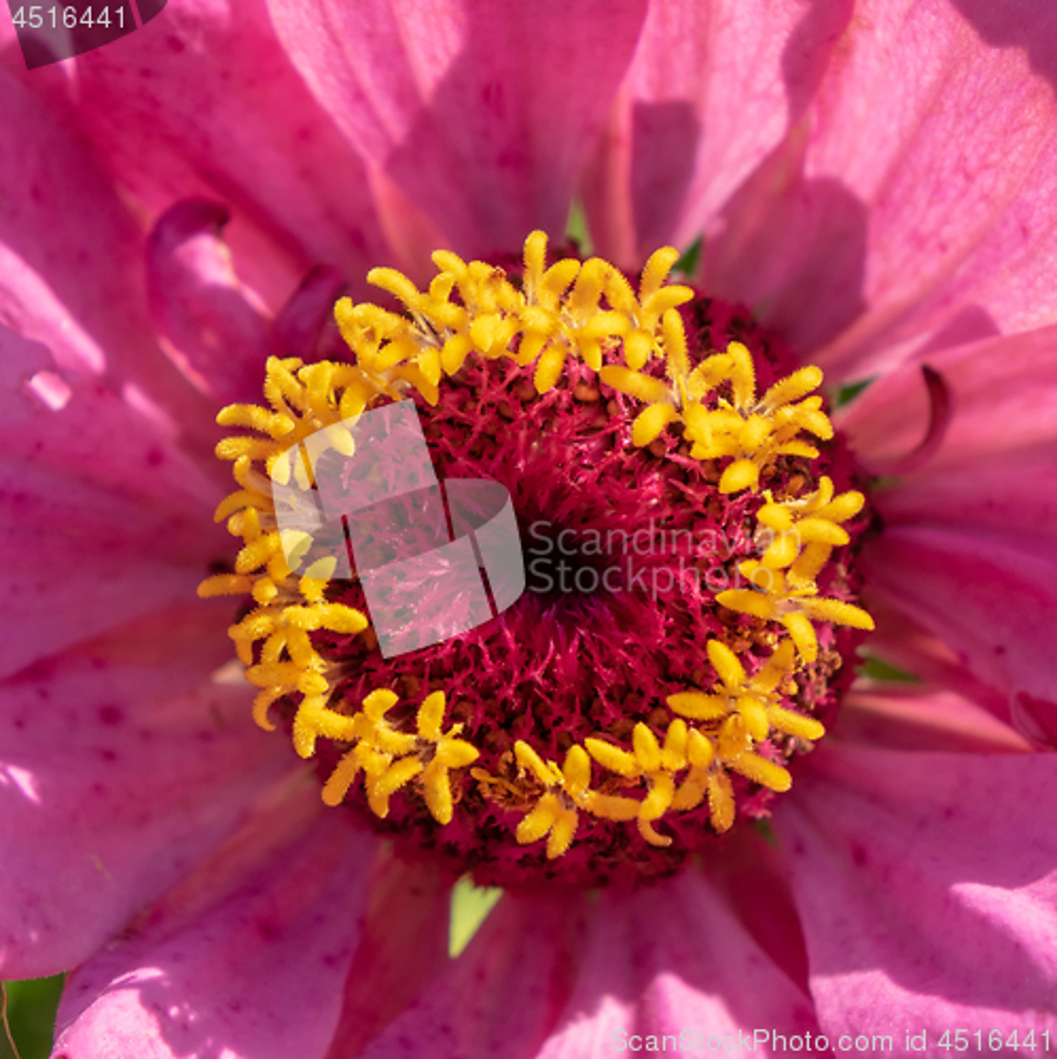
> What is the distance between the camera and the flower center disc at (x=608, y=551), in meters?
0.074 meters
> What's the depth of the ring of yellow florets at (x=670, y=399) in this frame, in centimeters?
7.3 centimeters
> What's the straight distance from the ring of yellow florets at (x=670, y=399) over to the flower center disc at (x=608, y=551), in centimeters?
0.6 centimeters
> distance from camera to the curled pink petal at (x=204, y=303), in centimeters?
8.0 centimeters
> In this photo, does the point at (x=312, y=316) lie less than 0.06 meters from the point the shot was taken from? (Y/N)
N
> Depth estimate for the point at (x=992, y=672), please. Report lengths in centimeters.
7.6 centimeters
